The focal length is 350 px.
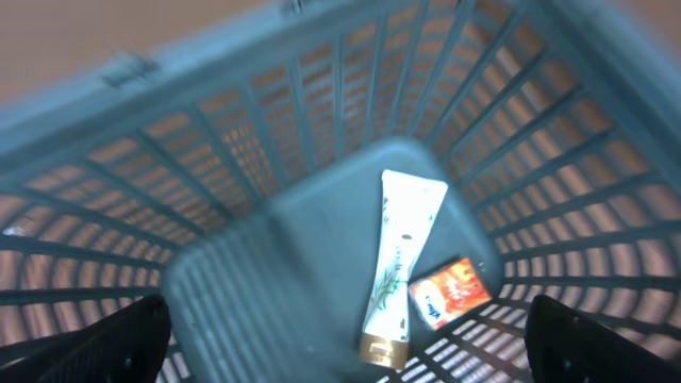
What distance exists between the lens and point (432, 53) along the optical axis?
0.305m

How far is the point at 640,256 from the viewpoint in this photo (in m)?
0.239

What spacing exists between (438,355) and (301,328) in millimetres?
150

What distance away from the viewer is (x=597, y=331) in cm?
7.3

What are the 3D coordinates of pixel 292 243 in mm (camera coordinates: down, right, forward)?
(60, -59, 414)

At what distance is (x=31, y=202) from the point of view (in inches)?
8.46

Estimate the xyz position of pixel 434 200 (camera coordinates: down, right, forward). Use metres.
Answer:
(0.010, 0.112, 0.418)

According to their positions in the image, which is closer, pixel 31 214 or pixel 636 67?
pixel 636 67

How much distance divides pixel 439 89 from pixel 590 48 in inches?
5.67

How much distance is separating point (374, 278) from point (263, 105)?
0.239 meters

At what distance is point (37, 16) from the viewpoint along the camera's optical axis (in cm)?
37.6

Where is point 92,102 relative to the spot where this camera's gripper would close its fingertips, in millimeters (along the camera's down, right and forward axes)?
(-82, -133, 88)

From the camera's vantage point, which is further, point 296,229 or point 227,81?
point 296,229

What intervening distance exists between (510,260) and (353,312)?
184 millimetres

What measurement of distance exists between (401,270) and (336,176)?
0.469 ft

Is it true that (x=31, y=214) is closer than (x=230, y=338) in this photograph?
Yes

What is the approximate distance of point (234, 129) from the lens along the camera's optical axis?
10.41 inches

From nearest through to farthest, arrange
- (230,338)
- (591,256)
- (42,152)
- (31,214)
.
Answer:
(42,152), (31,214), (591,256), (230,338)

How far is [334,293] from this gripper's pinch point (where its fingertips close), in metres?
0.316

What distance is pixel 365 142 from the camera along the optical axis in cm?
41.4

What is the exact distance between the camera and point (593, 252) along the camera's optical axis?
276mm

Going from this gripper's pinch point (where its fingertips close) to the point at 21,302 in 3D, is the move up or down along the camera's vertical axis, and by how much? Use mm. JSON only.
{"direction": "down", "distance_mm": 39}

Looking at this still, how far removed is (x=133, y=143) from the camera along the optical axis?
221mm

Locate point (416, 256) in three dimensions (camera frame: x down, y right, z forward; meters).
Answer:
(0.074, 0.086, 0.398)

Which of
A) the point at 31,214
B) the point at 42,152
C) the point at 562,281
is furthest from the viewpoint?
the point at 562,281

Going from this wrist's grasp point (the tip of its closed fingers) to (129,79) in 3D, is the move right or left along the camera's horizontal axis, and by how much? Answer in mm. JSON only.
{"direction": "left", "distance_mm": 114}

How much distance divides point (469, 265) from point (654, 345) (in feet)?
0.638
